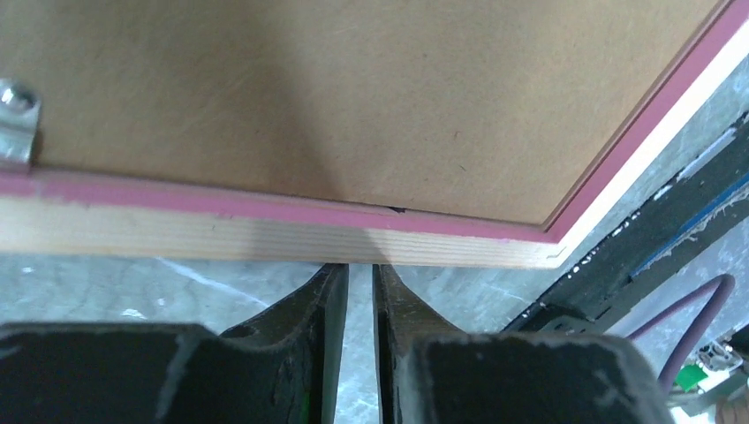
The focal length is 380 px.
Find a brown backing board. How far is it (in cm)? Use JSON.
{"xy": [445, 106], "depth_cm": 11.4}
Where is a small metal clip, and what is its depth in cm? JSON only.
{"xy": [19, 101], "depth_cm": 7.8}
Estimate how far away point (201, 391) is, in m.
0.04
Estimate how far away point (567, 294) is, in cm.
24.8
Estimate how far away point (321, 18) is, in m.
0.09
